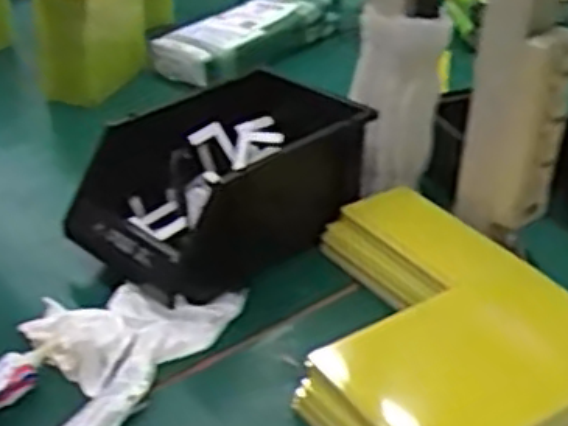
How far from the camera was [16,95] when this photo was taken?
3.604 feet

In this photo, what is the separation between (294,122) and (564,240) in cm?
27.1

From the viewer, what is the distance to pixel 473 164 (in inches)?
32.39

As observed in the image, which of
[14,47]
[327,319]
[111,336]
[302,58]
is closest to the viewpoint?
[111,336]

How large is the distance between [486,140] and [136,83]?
45.0 centimetres

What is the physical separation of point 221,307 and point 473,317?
0.664ft

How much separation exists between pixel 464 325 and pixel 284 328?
0.145 metres

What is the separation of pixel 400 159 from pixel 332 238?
0.118 metres

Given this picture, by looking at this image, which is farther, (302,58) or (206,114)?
(302,58)

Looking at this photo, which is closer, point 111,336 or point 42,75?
point 111,336

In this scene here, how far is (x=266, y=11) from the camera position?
121.0cm

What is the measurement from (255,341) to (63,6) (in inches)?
17.99

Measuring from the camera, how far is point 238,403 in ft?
2.253

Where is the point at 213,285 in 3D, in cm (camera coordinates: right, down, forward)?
(-5.8, 6.0, 76.4)

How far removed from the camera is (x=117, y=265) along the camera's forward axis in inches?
30.02

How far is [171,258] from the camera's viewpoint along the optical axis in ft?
2.378

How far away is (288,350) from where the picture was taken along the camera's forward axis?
733mm

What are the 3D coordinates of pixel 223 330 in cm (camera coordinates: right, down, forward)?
(-5.0, 9.6, 75.0)

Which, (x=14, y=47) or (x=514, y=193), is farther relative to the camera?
(x=14, y=47)

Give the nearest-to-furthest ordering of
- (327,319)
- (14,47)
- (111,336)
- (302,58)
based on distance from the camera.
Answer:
(111,336) → (327,319) → (14,47) → (302,58)

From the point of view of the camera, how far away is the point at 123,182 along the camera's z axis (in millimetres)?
811

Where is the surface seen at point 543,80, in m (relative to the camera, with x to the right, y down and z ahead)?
(0.205, -0.105, 0.750)

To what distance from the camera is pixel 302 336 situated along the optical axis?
0.750 m
